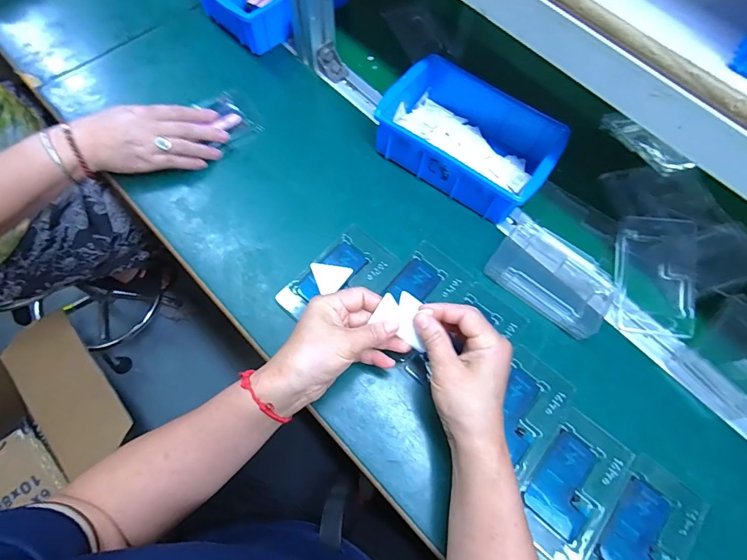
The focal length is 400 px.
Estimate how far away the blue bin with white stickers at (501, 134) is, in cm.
48.9
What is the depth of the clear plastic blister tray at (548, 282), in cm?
44.3
